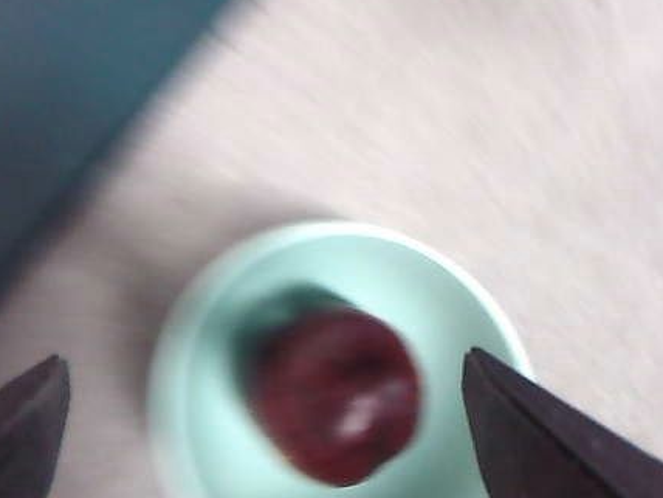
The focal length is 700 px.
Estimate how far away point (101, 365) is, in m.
0.27
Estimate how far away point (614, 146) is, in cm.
32.1
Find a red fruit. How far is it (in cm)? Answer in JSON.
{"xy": [335, 380], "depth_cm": 22.6}
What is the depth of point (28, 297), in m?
0.28
